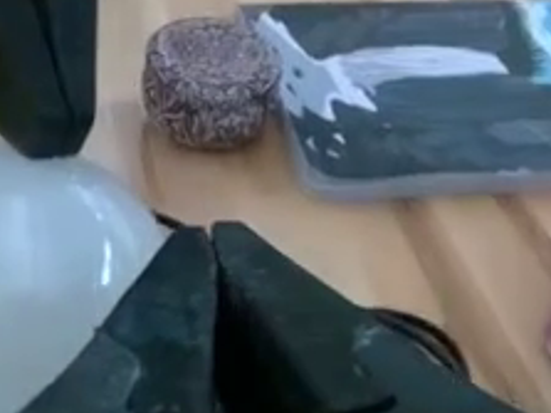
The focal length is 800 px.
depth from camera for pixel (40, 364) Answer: From the look of it, pixel (40, 364) is 4in from the camera.
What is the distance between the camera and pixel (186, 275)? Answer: Seen from the camera, pixel (186, 275) lies at a depth of 3in.
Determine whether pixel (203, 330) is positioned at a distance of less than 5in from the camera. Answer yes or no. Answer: yes
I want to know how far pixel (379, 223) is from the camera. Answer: Pixel (379, 223) sits 14in from the camera.
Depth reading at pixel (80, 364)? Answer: Pixel (80, 364) appears at a camera distance of 3in.
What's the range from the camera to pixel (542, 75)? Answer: The distance between the camera and pixel (542, 75) comes out to 17in.
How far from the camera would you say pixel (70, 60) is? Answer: Pixel (70, 60) is at a depth of 5in.
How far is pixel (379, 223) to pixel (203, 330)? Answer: distance from pixel (379, 223) to pixel (203, 330) is roughly 11in
